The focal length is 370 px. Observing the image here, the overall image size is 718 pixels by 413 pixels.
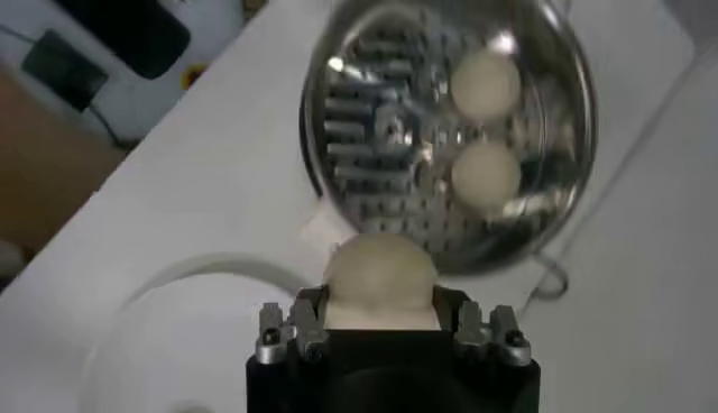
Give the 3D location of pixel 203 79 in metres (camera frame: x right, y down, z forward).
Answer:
(-0.215, -0.173, 0.492)

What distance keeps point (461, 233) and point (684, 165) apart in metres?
0.488

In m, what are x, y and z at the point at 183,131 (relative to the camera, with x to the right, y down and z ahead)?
(-0.239, -0.101, 0.487)

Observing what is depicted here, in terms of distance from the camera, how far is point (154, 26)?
2.872 ft

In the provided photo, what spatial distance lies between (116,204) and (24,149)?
981mm

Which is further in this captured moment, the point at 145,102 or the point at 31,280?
the point at 145,102

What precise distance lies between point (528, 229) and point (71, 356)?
56.8 cm

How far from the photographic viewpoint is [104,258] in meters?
0.468

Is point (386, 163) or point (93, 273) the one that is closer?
point (386, 163)

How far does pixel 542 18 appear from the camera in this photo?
365 millimetres

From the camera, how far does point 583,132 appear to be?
0.366 m

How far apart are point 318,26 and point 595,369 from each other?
0.699 meters

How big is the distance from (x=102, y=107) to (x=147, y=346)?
727 millimetres

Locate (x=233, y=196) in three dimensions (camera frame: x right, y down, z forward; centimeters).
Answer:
(-17.7, -1.5, 50.2)

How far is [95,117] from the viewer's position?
0.926 m

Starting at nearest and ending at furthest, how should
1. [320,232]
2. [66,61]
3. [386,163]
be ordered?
[320,232] < [386,163] < [66,61]

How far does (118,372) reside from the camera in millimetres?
468

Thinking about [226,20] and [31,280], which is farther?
[226,20]

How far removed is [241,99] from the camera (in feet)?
1.649

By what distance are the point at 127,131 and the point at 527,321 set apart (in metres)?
1.032

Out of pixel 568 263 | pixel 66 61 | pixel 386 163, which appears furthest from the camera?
pixel 66 61

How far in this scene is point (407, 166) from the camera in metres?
0.395

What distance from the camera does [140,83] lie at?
0.923m
